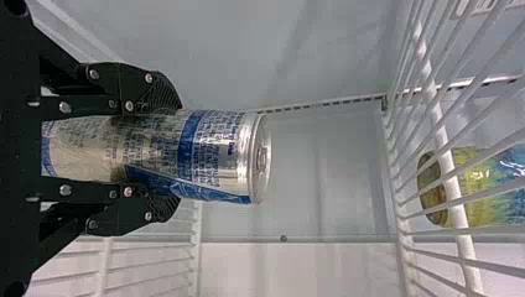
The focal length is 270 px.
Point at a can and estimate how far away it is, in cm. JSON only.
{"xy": [196, 152], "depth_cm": 13.5}
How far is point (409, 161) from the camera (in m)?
0.262
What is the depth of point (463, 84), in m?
0.328
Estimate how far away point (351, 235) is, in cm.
36.5
